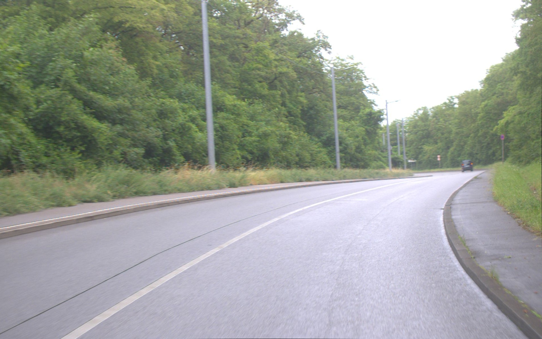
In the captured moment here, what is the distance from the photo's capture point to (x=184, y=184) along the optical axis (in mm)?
35684

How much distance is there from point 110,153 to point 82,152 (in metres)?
2.96

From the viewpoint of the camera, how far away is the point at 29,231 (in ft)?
57.4

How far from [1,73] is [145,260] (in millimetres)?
15698

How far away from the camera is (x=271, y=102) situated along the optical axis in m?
73.5

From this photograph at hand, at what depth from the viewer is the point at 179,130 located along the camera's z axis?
4620 cm

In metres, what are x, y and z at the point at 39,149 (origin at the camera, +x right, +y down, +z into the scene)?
(-7.34, -0.54, 30.89)

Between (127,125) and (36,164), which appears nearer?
(36,164)

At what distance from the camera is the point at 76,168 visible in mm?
30800

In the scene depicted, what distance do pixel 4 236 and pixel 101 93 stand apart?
59.7ft

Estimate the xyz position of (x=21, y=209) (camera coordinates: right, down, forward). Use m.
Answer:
(-5.84, 1.01, 22.83)

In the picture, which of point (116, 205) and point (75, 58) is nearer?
point (116, 205)

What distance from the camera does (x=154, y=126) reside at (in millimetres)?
41282

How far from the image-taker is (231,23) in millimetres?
65676

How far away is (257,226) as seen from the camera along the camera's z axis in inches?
785

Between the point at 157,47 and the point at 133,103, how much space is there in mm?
16447

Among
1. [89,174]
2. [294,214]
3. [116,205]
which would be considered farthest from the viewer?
[89,174]

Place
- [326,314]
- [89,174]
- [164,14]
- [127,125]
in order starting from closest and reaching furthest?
[326,314]
[89,174]
[127,125]
[164,14]

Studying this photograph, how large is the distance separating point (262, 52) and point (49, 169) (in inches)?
1756

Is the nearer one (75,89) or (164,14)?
(75,89)

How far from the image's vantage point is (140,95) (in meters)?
40.0

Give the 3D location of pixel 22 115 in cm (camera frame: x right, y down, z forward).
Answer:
(-709, -142, 2777)

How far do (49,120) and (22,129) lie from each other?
5.53 metres
